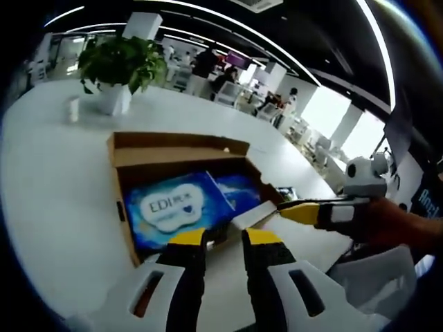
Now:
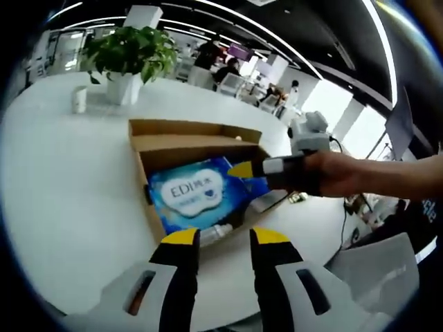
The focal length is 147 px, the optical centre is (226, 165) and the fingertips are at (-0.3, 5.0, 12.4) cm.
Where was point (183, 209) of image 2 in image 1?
[160, 225]
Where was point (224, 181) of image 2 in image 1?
[205, 197]
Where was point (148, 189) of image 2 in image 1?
[124, 205]
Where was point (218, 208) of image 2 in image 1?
[196, 225]
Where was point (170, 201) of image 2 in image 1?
[149, 216]
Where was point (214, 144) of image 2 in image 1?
[197, 157]
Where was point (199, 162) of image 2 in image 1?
[180, 176]
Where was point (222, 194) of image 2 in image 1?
[202, 210]
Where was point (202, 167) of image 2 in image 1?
[183, 181]
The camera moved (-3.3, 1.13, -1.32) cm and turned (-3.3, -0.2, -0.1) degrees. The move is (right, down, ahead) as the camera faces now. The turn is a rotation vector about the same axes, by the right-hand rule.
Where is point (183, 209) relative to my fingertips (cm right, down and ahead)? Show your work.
In image 1: (160, 225)
Lens distortion: too large to triangulate
Depth by eye ~ 21.1 cm
Right of the camera ~ -6.7 cm
Down from the camera ~ 6.8 cm
Offset = (right, down, depth) - fingertips = (-6.7, 6.8, 21.1) - (-0.3, 5.0, 12.4) = (-6.4, 1.8, 8.7) cm
If I closed now, would that point be between the fingertips? no
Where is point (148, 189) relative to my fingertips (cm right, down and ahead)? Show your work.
In image 1: (124, 205)
Lens distortion: too large to triangulate
Depth by eye ~ 15.6 cm
Right of the camera ~ -9.3 cm
Down from the camera ~ 2.9 cm
Offset = (right, down, depth) - fingertips = (-9.3, 2.9, 15.6) - (-0.3, 5.0, 12.4) = (-9.0, -2.1, 3.2) cm
If I closed now, would that point be between the fingertips? no
